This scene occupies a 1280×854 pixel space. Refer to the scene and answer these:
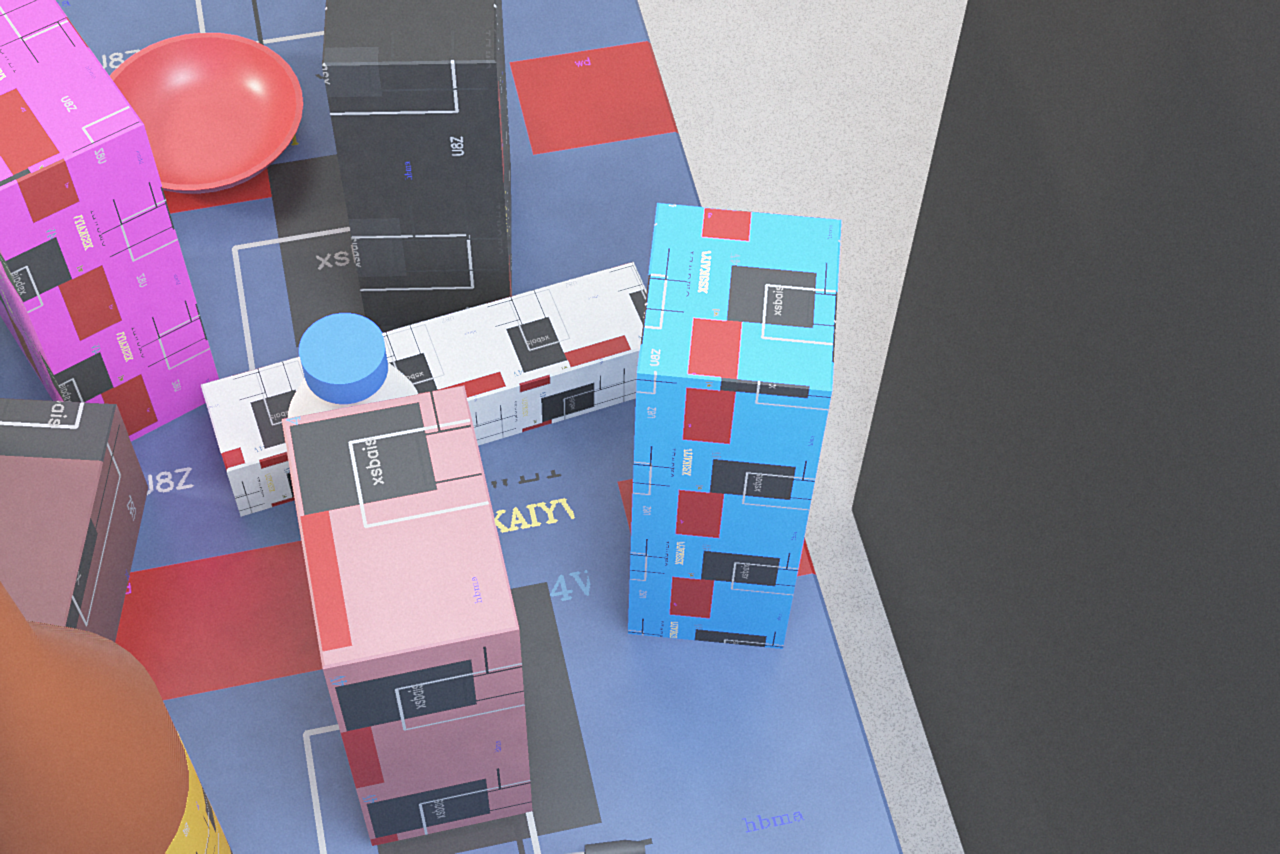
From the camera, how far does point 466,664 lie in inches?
24.17

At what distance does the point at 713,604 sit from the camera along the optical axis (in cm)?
74.6

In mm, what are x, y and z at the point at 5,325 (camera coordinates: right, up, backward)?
(-279, 45, -849)

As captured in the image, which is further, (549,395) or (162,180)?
(162,180)

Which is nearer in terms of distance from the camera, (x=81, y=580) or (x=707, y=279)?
(x=707, y=279)

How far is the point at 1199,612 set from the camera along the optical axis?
963 millimetres

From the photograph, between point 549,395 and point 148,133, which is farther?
point 148,133

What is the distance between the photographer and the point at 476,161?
760mm

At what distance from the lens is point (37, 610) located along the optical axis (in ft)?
2.31

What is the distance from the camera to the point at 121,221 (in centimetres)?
71.4

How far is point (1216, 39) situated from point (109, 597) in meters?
0.52

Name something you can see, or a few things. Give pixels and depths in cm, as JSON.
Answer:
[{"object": "box", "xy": [422, 152], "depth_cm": 75.4}]

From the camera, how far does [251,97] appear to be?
915mm

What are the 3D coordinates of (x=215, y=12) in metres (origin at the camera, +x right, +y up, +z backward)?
(-0.209, 0.204, -0.951)

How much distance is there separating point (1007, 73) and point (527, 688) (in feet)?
1.69

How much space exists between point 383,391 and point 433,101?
0.12m

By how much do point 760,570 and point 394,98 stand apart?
224 mm

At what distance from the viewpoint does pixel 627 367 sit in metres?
0.81
